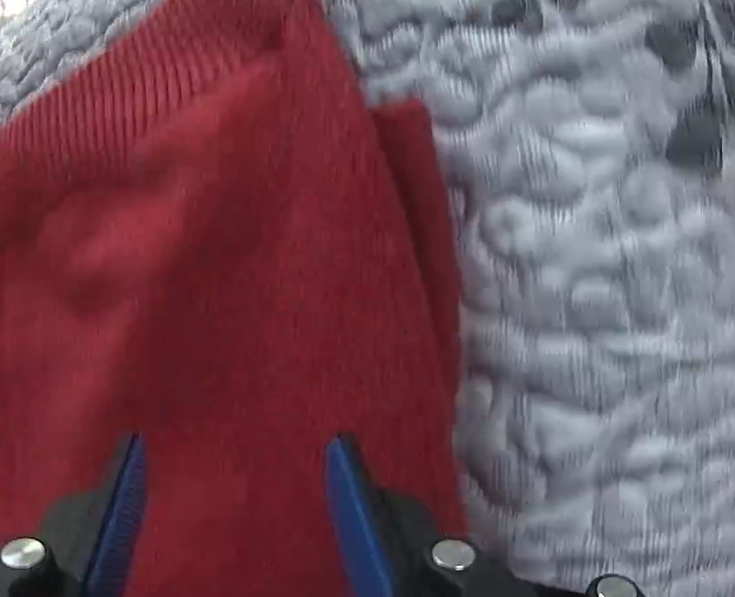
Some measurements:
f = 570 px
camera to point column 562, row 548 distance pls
16.5 cm from the camera.

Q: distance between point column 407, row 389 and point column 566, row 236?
That's roughly 7.3 cm.

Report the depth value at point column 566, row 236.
Roughly 17.9 cm.

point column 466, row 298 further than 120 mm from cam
Yes.

